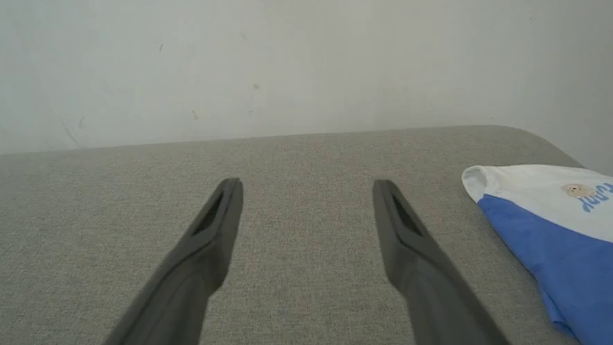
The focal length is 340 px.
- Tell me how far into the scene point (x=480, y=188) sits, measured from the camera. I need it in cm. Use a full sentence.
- From the lens, point (x=480, y=188) is about 32 cm away.
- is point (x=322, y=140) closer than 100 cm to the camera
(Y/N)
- Y
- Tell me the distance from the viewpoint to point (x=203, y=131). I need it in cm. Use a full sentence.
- From where the picture was taken, point (x=203, y=131) is about 67 cm away.
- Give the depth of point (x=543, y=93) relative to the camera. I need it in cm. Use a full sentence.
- Point (x=543, y=93) is at a depth of 62 cm.
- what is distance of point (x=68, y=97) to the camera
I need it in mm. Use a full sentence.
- The depth of point (x=68, y=97) is 641 mm.
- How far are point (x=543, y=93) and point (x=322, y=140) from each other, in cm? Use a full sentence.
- The distance separating point (x=543, y=93) and point (x=322, y=140) is roughly 45 cm.
